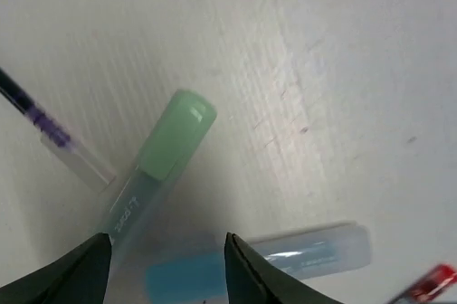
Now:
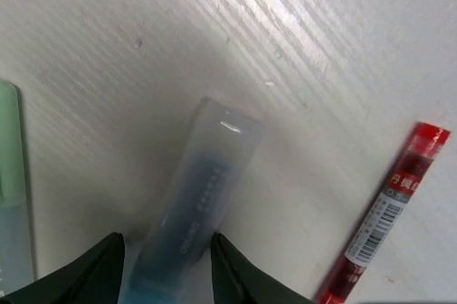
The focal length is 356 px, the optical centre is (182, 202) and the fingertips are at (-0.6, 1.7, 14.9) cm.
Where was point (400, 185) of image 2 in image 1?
[418, 297]
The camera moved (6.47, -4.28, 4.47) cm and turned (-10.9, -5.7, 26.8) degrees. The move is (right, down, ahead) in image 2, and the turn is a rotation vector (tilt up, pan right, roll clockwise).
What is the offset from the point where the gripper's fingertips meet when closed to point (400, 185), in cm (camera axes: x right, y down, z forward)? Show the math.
In image 1: (418, 297)
Lens distortion: small
Corrected for the turn = (418, 297) rotated by (10.9, 5.7, -26.8) degrees = (474, 102)
Parallax in y = 102 - 185 = -83 px
Pixels from centre = 102 - 202 = -100 px
Depth = (focal length × move down - pixels from centre × move ahead) / parallax = (356 × (-4.28) - (-100) × 4.47) / (-83) = (-1523.68 - (-447)) / (-83) = -1076.68 / (-83) = 13.0 cm
Right of the camera = (x - centre x) × depth / focal length = (400 - 182) × 13.0 / 356 = 8.0 cm
Down from the camera = (y - centre y) × depth / focal length = (185 - 202) × 13.0 / 356 = -0.6 cm
Offset = (right, down, depth) - fingertips = (8.0, -0.6, 13.0) - (-0.6, 1.7, 14.9) = (8.6, -2.3, -1.9) cm
Between the fingers? no
